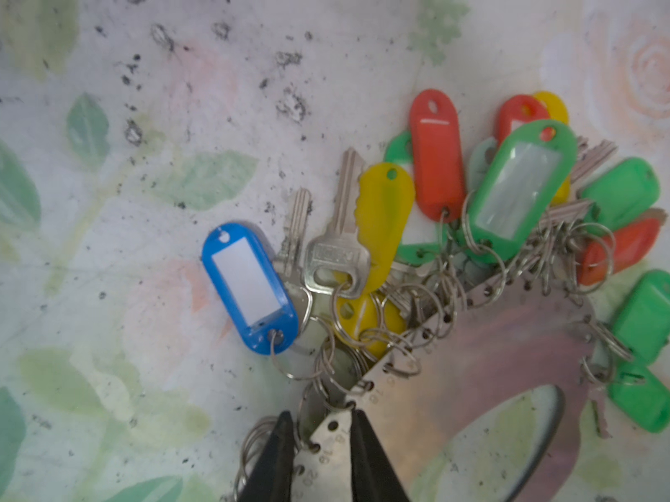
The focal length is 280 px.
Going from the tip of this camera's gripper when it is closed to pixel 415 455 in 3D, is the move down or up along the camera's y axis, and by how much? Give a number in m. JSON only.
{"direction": "down", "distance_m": 0.026}

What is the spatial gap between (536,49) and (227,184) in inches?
5.51

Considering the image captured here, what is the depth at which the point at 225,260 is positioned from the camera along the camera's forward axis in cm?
10.0

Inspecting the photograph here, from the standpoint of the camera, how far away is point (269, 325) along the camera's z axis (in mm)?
102

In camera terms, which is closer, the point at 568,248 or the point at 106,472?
the point at 106,472

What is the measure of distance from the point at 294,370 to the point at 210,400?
33 mm

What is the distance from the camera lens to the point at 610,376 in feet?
0.454

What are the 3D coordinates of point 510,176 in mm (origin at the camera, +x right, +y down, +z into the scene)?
(61, -24, 104)

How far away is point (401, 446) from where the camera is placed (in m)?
0.114

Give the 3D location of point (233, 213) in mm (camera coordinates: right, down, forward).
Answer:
(-38, -13, 103)

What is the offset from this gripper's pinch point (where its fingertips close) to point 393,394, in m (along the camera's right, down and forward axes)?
(0.028, -0.002, 0.018)

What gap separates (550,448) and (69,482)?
20.4cm

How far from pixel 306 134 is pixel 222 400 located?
10.0 centimetres

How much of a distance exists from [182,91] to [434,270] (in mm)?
115

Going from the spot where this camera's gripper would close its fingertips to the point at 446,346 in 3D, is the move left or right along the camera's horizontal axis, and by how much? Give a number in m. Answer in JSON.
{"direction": "right", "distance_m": 0.050}

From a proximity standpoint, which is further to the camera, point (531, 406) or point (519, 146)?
point (531, 406)

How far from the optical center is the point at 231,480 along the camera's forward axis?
10.5 cm

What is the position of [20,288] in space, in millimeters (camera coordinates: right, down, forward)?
(-106, 11, 89)

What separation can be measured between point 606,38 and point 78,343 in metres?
0.244

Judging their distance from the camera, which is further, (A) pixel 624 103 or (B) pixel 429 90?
(A) pixel 624 103

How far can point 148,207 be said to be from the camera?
9.7cm

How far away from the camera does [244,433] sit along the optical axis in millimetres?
106

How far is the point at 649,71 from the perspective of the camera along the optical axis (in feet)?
0.465

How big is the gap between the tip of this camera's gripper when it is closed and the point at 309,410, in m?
0.021

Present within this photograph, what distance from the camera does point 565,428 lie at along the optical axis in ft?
0.448
